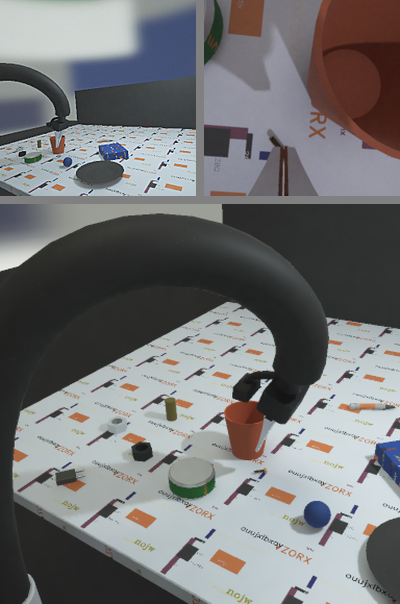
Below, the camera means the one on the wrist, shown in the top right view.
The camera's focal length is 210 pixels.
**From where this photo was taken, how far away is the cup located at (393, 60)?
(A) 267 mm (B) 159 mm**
(B)

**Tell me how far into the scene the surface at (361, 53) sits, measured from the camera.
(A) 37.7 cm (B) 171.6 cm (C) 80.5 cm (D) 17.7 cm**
(D)

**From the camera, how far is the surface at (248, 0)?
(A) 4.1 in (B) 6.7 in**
(B)

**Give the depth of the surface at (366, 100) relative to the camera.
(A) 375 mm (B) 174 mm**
(B)

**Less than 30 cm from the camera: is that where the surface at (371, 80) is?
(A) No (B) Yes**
(B)

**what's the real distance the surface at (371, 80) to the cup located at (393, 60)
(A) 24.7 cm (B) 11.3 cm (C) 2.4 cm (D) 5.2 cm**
(C)

